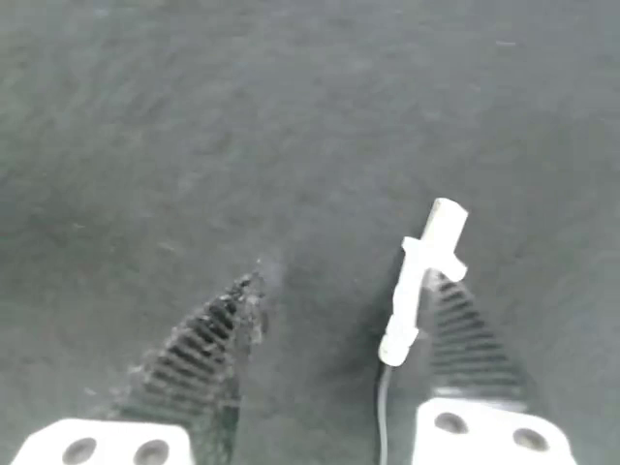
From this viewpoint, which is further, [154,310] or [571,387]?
[571,387]

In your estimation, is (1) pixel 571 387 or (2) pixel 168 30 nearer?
(2) pixel 168 30

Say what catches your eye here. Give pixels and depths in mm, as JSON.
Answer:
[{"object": "smaller white plug", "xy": [411, 279], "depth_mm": 140}]

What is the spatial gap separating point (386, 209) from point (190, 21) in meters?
0.07

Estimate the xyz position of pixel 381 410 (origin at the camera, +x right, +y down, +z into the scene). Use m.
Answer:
(0.022, 0.063, 0.157)

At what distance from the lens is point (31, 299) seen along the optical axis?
0.13 m

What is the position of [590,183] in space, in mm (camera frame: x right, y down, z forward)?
(86, -16, 140)

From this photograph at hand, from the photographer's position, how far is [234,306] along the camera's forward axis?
0.11m

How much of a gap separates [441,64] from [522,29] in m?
0.03

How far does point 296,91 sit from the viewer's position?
11.8 centimetres

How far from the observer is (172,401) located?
0.09m

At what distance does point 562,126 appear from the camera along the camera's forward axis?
13.2 centimetres

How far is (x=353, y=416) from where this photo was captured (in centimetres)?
15.6

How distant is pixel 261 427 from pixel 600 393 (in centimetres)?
13.2

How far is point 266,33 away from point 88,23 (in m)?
0.04

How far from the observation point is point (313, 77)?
11.7 cm

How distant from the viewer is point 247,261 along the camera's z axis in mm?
131
